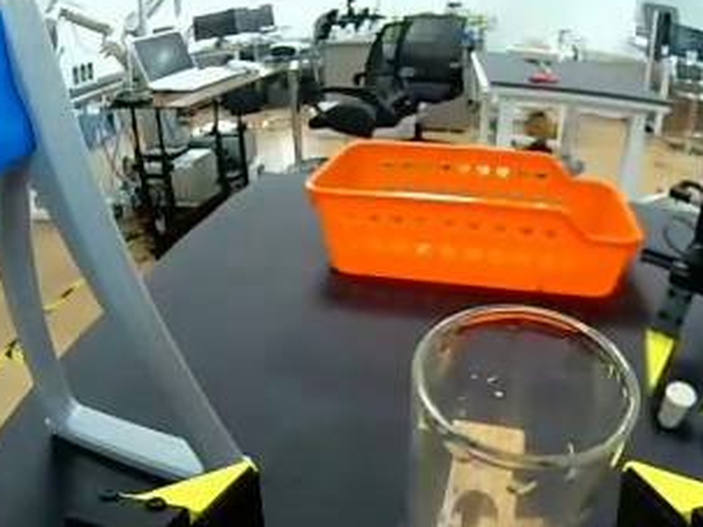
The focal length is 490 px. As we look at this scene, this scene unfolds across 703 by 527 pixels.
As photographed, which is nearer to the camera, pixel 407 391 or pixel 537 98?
pixel 407 391

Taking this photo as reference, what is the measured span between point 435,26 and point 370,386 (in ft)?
10.46

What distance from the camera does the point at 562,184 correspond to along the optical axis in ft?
1.59

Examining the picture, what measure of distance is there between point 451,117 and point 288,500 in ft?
12.35

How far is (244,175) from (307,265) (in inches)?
91.31

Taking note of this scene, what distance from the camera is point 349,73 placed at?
3746 mm

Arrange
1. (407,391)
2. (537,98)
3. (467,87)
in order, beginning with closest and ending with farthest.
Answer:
(407,391)
(537,98)
(467,87)

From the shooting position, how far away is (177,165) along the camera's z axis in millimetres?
2442

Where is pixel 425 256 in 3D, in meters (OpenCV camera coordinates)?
(0.064, -0.006, 0.425)

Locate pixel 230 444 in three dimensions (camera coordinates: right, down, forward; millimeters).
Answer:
(-70, 98, 256)

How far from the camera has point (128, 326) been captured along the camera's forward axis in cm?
20.8

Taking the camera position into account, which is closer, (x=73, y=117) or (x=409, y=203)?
(x=73, y=117)

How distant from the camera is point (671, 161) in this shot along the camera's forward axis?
128.11 inches

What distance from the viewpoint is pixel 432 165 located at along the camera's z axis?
521 millimetres

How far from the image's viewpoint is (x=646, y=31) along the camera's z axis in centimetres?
398.8

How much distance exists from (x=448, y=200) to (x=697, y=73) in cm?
461.2

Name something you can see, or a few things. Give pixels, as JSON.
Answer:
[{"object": "clear test tube", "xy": [518, 502]}]

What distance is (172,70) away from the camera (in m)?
2.05
